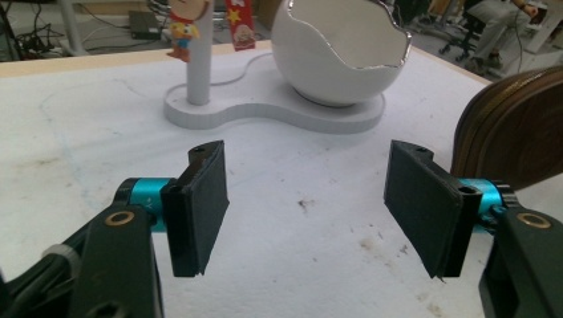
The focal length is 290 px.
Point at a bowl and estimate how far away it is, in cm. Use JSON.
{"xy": [341, 45], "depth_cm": 33.5}
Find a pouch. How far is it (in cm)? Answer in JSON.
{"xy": [515, 130], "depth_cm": 19.2}
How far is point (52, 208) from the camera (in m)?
0.167
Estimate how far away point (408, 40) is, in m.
0.283
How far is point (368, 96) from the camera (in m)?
0.278
